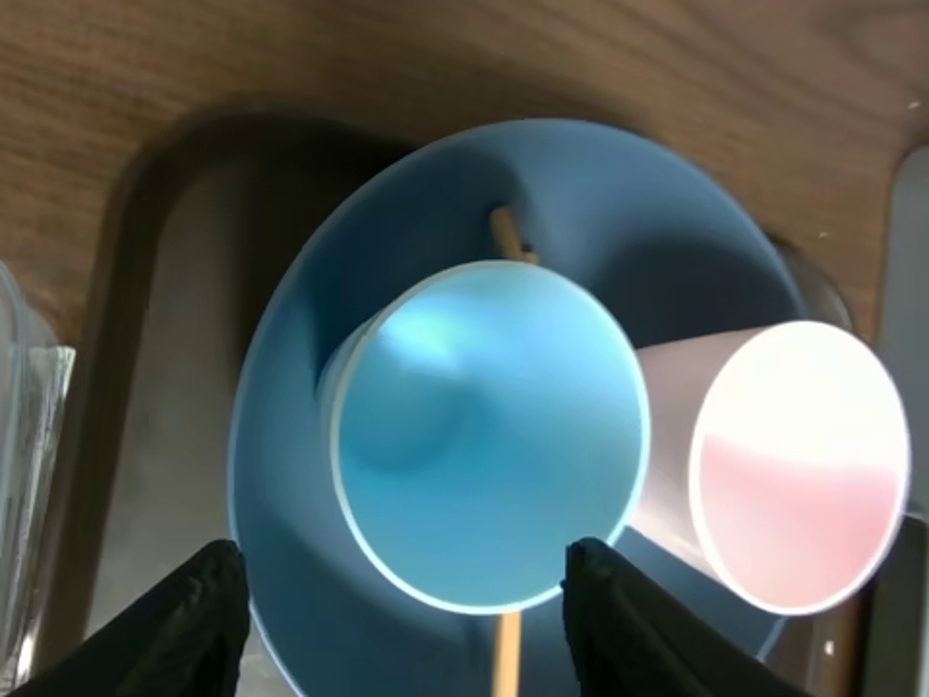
hand lined up w/ the blue plate at pixel (x=283, y=436) to within 0.03 m? Answer: No.
Left or right of the gripper: the pink cup at pixel (x=790, y=465)? Answer: right
How far off is the light-blue cup at pixel (x=482, y=426) from the hand's fingertips in metres? Number only. Answer: 0.118
If we only count the gripper's forward direction, how far is the pink cup at pixel (x=790, y=465) from the fingertips in metres? Number only. Answer: 0.077
How far forward along the gripper's axis does the blue plate at pixel (x=283, y=436) sit relative to the gripper's fingertips in metres? Number only. Answer: 0.090
